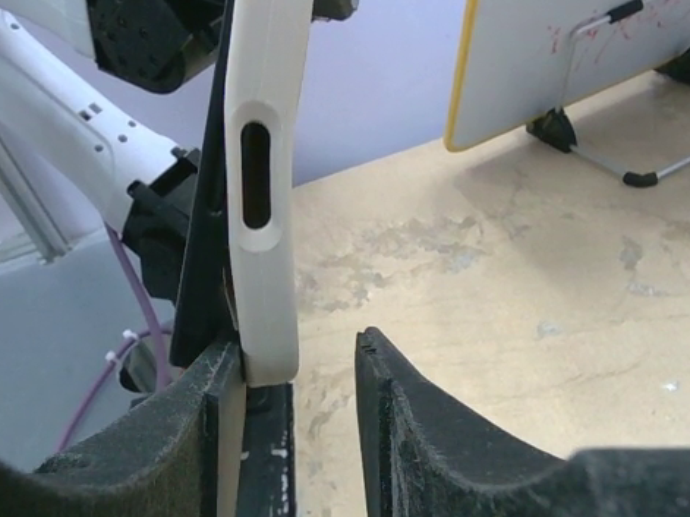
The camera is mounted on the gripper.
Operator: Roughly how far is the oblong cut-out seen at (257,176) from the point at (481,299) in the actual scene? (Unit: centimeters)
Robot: Approximately 38.0 cm.
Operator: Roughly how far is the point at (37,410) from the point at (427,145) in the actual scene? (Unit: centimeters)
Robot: Approximately 46.9 cm.
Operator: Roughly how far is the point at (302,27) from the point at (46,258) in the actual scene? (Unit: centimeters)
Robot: Approximately 74.3 cm.
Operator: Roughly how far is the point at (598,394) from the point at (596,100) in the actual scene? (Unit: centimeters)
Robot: Approximately 39.1 cm.
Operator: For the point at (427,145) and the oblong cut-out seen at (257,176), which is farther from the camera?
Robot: Farther: the point at (427,145)
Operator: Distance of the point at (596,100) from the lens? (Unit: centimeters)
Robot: It's 66.5 cm away.
